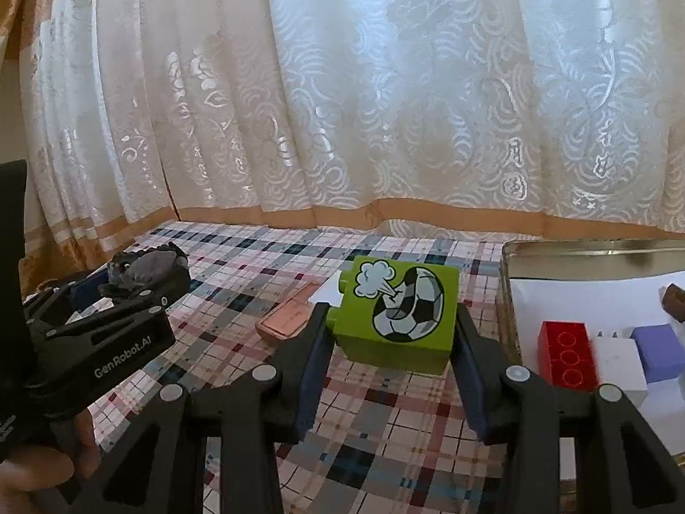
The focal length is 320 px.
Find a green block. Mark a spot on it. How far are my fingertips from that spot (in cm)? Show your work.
Where the fingertips would meet: at (390, 317), depth ≈ 12.9 cm
Green block: at (394, 317), depth ≈ 10.0 cm
Forward = object depth − fingertip depth = 10.0 − 12.9 = -2.9 cm
Right of the fingertips ≈ 0.1 cm
Down from the fingertips ≈ -0.8 cm
Straight-line distance = √(forward² + right² + down²) = √((-2.9)² + 0.1² + (-0.8)²) = 3.0 cm
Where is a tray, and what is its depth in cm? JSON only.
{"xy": [563, 260], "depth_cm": 24.9}
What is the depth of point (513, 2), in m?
0.222
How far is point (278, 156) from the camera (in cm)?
38.4
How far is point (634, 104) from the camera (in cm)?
22.3
